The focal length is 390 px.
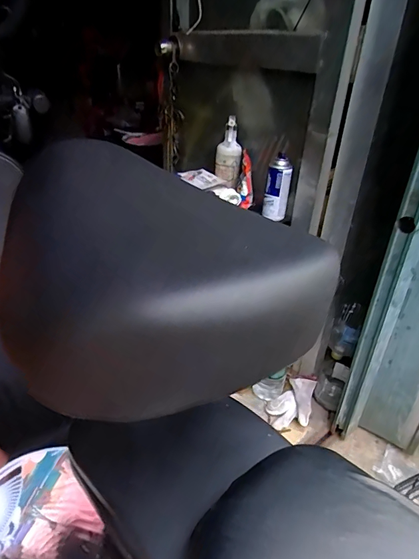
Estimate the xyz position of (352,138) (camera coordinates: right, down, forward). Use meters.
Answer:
(0.349, -0.345, 0.954)

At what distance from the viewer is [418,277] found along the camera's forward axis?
2.778 ft

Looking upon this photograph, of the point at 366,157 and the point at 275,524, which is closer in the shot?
the point at 275,524

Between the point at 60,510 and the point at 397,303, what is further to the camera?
the point at 397,303

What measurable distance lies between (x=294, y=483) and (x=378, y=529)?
5.7 centimetres

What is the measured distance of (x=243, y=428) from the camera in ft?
1.19

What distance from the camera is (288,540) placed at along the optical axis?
0.787 ft

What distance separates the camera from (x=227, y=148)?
1.08 meters

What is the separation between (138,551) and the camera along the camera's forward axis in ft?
0.92

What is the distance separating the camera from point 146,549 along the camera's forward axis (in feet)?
0.89

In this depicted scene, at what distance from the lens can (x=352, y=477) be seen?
0.28 m

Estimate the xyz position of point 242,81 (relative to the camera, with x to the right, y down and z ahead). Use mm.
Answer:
(83, -500, 987)

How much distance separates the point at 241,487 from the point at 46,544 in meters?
0.26

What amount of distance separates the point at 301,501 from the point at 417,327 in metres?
0.76

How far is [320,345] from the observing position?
114.0 cm

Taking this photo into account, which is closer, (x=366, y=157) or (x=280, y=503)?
(x=280, y=503)

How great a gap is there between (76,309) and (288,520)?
7.45 inches

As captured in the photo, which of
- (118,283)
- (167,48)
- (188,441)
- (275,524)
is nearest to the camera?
(118,283)

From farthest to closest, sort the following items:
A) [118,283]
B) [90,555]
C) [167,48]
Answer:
[167,48]
[90,555]
[118,283]

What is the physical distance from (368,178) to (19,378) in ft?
3.08

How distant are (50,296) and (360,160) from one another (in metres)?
0.96

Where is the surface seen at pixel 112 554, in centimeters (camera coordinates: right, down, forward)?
(-9.5, 27.0, 38.4)

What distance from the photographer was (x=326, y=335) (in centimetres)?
111.9
